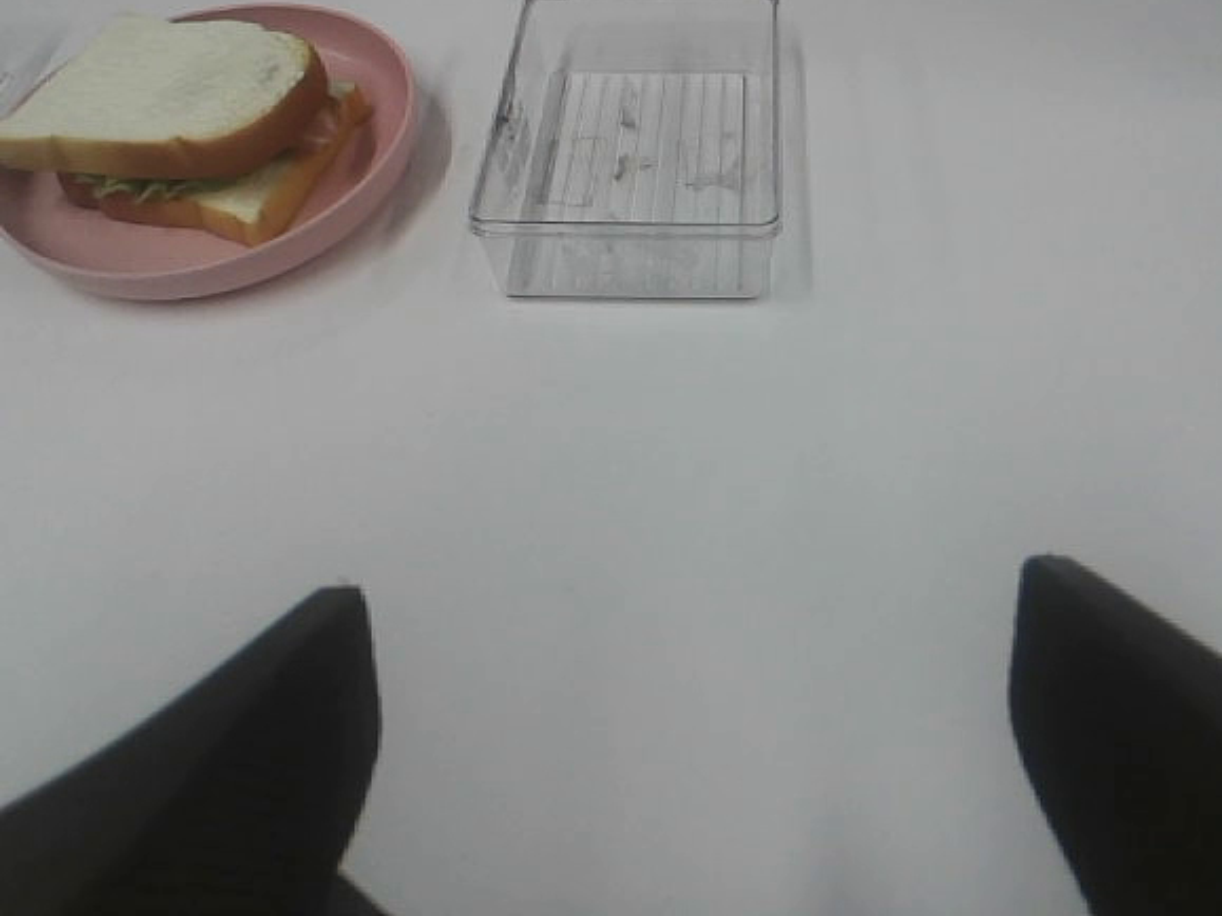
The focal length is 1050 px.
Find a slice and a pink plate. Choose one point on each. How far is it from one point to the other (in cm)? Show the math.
Slice: pixel (161, 98), depth ≈ 48.9 cm
Pink plate: pixel (96, 252), depth ≈ 49.7 cm
Difference in the image plane ≈ 7.8 cm
Depth difference = 49.7 − 48.9 = 0.8 cm
Total distance = √(difference in the image plane² + depth difference²) = √(7.8² + 0.8²) = 7.8 cm
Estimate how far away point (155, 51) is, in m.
0.512
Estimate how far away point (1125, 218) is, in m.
0.494
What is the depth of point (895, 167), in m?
0.525
